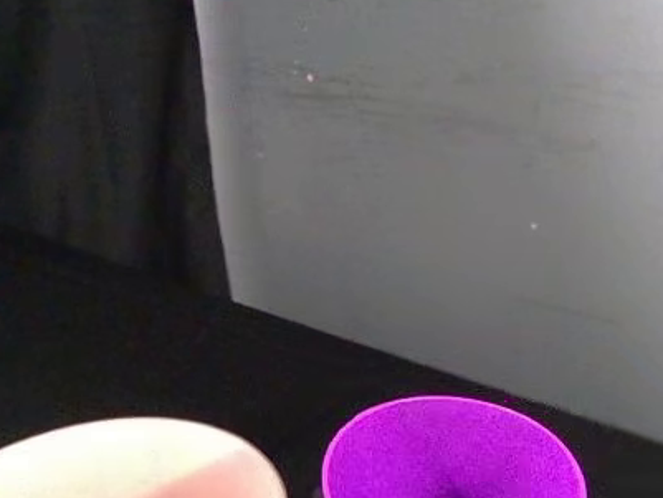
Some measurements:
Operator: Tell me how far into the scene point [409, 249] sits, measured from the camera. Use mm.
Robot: 826 millimetres
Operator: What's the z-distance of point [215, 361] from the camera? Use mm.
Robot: 506 millimetres
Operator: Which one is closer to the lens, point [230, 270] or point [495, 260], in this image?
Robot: point [495, 260]
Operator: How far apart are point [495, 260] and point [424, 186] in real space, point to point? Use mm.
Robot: 125 millimetres
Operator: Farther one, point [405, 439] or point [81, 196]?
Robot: point [81, 196]
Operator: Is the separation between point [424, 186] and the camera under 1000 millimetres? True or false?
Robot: true
